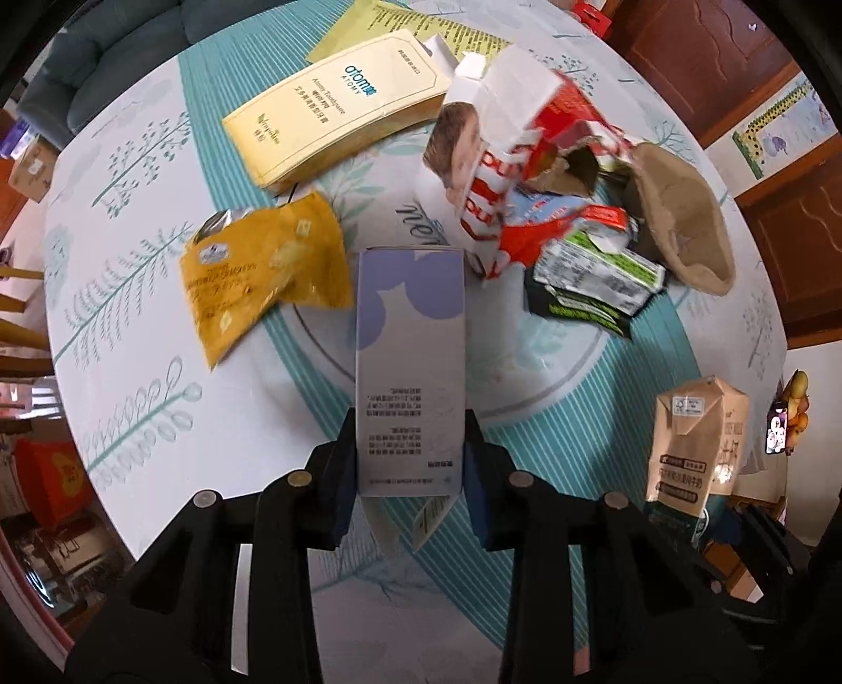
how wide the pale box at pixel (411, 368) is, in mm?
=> Looks like 37 mm.
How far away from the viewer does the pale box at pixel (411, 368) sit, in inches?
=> 4.3 in.
